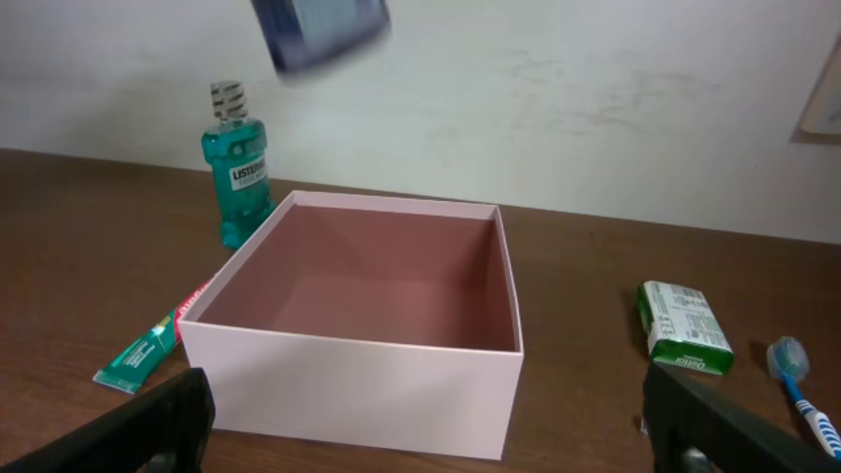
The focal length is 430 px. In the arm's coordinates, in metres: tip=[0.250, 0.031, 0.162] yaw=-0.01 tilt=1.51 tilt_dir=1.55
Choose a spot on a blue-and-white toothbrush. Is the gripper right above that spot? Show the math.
Blue-and-white toothbrush: at (786, 354)
Where the gripper would land: below the picture
Gap right in the picture ≈ 0.301 m
Gap up in the picture ≈ 0.187 m
Picture right, in the arm's axes = (cos(yaw), sin(yaw)) = (cos(-0.01), sin(-0.01)) = (1.000, -0.010)
Picture up, in the arm's axes = (-sin(yaw), cos(yaw)) = (0.010, 1.000)
Move = gap right × picture right + gap up × picture up = 0.301 × (1.000, -0.010) + 0.187 × (0.010, 1.000) = (0.303, 0.184) m
New position = tip + move = (0.250, 0.031) + (0.303, 0.184) = (0.553, 0.215) m
Length of the move = √(0.303² + 0.184²) = 0.354 m
Lined up (within 0.02 m)? 0.354 ≥ 0.02, so no
